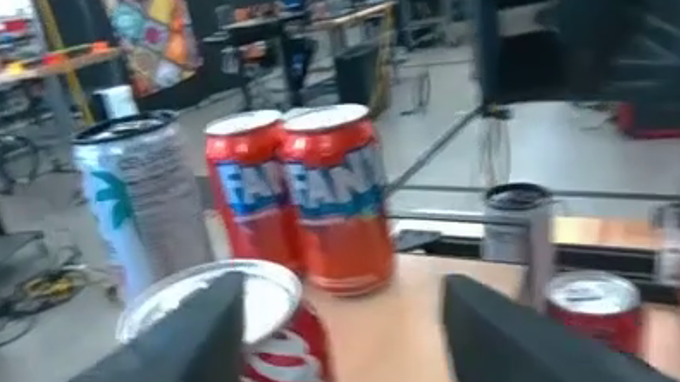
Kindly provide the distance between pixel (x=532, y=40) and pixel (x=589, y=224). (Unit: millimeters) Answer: 564
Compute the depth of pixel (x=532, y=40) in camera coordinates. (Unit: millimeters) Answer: 212
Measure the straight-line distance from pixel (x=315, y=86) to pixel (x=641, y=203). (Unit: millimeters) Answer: 3081
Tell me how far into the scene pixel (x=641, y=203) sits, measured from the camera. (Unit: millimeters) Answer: 2604
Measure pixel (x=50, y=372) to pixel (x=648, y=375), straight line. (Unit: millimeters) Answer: 2415
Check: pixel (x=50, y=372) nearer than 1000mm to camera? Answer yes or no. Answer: No
